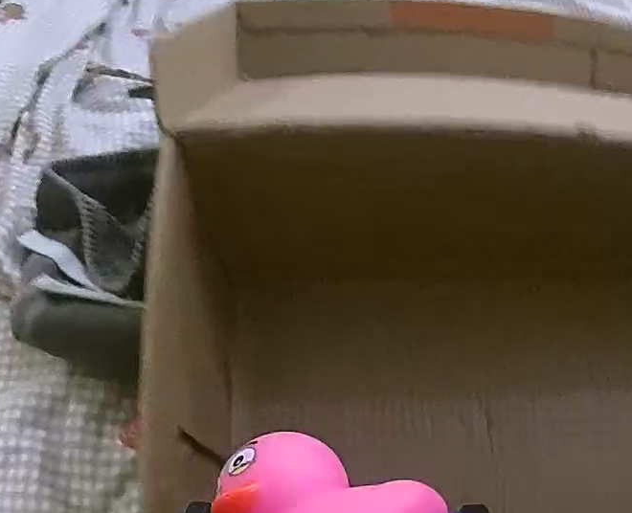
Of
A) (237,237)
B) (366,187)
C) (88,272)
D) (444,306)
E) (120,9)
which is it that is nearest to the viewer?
(366,187)

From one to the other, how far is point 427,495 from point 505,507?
5.32 inches

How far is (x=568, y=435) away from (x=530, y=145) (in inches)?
5.02

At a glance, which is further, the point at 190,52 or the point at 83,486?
the point at 83,486

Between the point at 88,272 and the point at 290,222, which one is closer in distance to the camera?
the point at 290,222

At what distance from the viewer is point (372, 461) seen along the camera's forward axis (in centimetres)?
22.1

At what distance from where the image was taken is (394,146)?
0.567 ft

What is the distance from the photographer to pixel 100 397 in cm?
26.4

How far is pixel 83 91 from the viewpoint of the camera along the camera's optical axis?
1.535 ft

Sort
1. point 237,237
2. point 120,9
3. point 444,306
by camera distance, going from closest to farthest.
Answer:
point 237,237
point 444,306
point 120,9

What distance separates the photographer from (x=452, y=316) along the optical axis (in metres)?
0.248

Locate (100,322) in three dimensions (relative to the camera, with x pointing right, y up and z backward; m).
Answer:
(-0.099, -0.027, -0.256)

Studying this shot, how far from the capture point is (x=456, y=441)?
0.224m

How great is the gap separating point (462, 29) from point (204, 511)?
0.299 meters

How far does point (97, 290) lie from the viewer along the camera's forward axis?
273 millimetres

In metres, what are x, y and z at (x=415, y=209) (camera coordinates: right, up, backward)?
(0.034, 0.017, -0.204)

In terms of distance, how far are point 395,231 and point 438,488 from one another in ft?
0.334

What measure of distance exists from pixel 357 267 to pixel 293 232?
3.9 centimetres

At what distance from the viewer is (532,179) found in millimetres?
185

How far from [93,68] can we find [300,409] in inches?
15.89

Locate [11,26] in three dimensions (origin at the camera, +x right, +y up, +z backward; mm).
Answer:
(-290, 234, -488)

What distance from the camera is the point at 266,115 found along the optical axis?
0.170 metres

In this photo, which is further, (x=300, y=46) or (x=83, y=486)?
(x=300, y=46)
